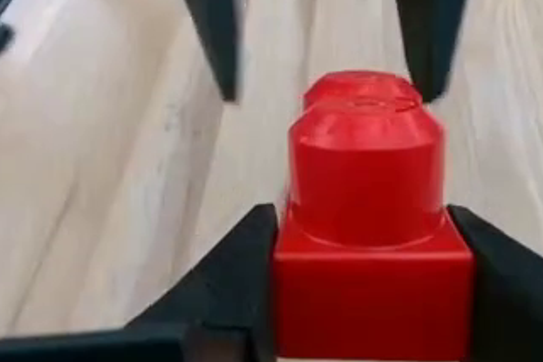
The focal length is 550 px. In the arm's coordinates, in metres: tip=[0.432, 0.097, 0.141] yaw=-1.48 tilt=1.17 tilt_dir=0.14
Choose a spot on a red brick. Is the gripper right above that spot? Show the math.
Red brick: pixel (369, 226)
Going straight down, the gripper lands at: (369, 228)
Offset right in the image ≈ 0.001 m
Offset up in the image ≈ -0.016 m
Image right, in the arm's axes = (cos(yaw), sin(yaw)) = (cos(-1.48), sin(-1.48)) = (0.091, -0.996)
Image up, in the arm's axes = (-sin(yaw), cos(yaw)) = (0.996, 0.091)
Move = offset right · image right + offset up · image up = 0.001 · (0.091, -0.996) + (-0.016) · (0.996, 0.091) = (-0.016, -0.002) m
Target = tip + move = (0.432, 0.097) + (-0.016, -0.002) = (0.416, 0.095) m
Distance to move = √((-0.016)² + (-0.002)²) = 0.016 m
Lined up (within 0.02 m)? 0.016 < 0.02, so yes
